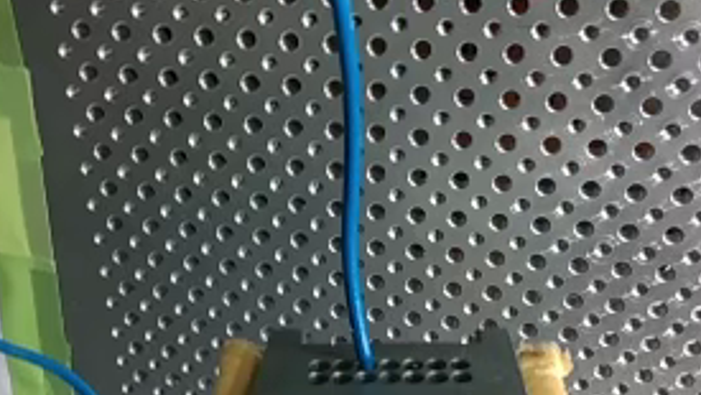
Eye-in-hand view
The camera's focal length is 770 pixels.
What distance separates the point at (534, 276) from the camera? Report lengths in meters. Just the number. 0.374
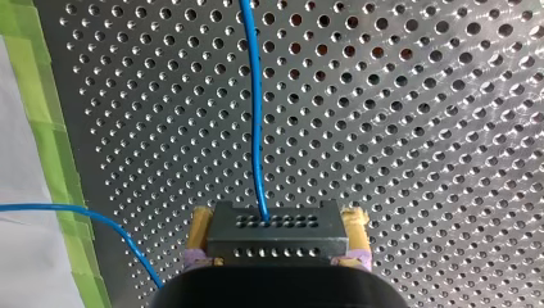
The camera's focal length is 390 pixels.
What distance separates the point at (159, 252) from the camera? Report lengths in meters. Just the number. 0.444
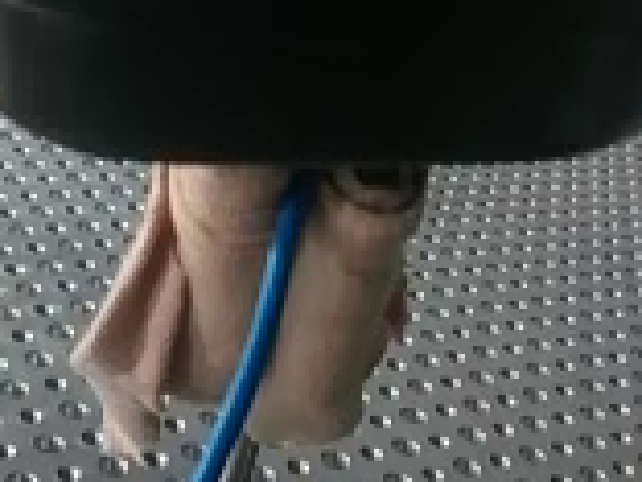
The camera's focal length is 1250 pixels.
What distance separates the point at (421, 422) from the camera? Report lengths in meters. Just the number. 0.420
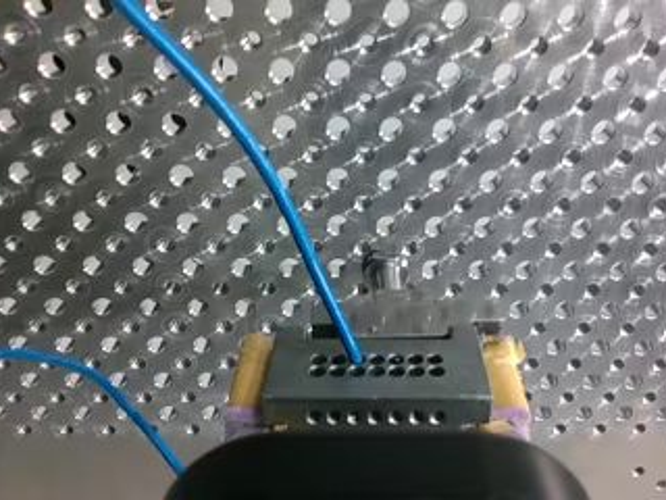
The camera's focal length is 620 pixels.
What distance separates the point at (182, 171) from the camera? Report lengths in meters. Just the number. 0.244
